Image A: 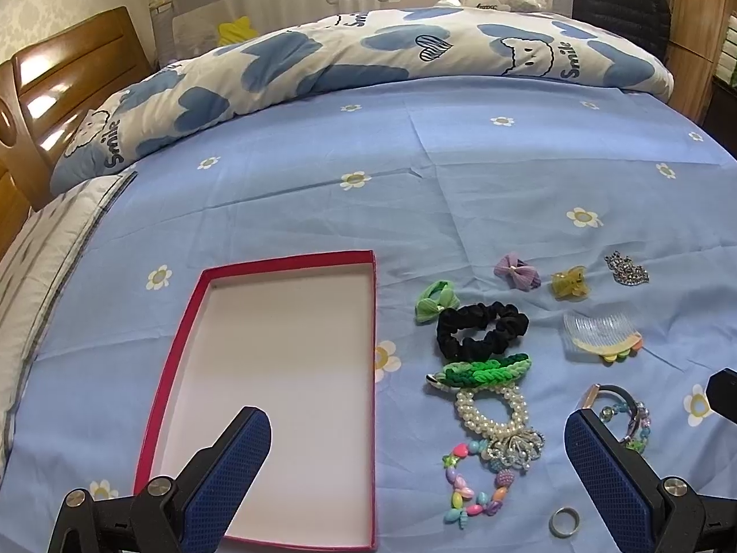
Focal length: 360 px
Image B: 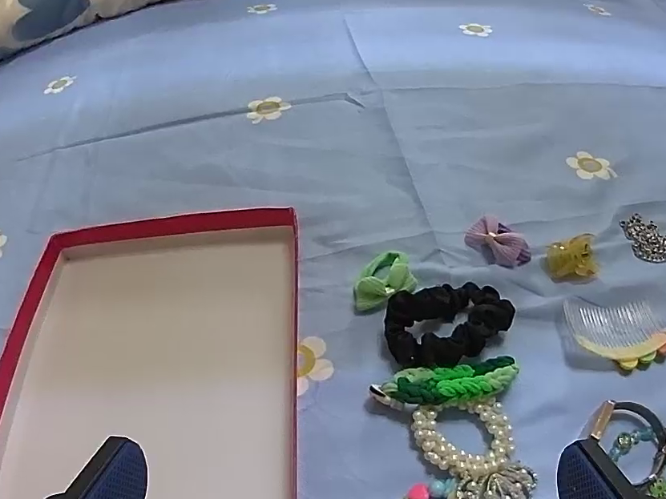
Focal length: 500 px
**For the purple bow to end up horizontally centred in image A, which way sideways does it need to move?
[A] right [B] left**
[B] left

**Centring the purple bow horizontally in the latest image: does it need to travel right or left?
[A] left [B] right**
[A] left

